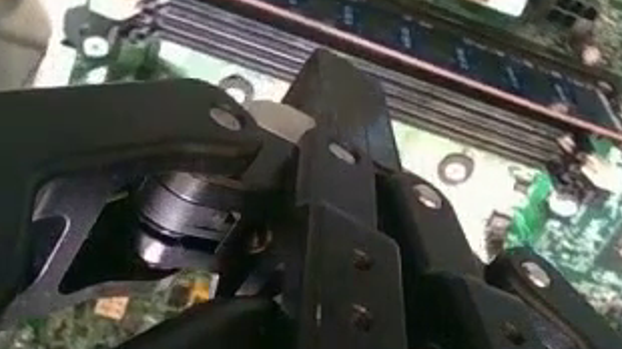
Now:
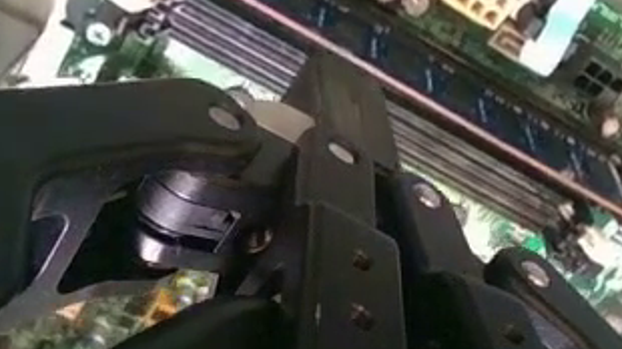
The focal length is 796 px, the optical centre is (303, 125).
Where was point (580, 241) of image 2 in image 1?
[584, 170]
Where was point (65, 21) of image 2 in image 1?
[65, 40]
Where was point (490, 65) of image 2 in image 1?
[466, 14]
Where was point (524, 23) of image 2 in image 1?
out of view
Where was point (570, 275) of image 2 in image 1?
[585, 206]
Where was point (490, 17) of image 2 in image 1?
out of view
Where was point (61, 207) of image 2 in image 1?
on the gripper
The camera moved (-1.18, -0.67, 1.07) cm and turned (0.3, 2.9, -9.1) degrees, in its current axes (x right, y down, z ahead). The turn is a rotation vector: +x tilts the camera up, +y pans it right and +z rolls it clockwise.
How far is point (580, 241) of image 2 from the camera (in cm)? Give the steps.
Same point in image 1: (584, 170)
Lens distortion: small
Without the rotation = (584, 170) rotated by (-0.3, -2.9, 9.1) degrees = (529, 213)
Disparity in x = 529 - 580 = -51 px
Pixels from centre = 529 - 303 = 226 px
Depth = (focal length * move right - pixels from centre * move ahead) / disparity = (796 * (-1.18) - 226 * 1.07) / (-51) = (-939.28 - 241.82) / (-51) = -1181.1 / (-51) = 23.2 cm
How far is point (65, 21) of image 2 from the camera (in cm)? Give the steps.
Same point in image 1: (65, 40)
Lens distortion: small
Without the rotation = (65, 40) rotated by (-0.3, -2.9, 9.1) degrees = (37, 3)
Disparity in x = 37 - 65 = -28 px
Pixels from centre = 37 - 303 = -266 px
Depth = (focal length * move right - pixels from centre * move ahead) / disparity = (796 * (-1.18) - (-266) * 1.07) / (-28) = (-939.28 - (-284.62)) / (-28) = -654.66 / (-28) = 23.4 cm
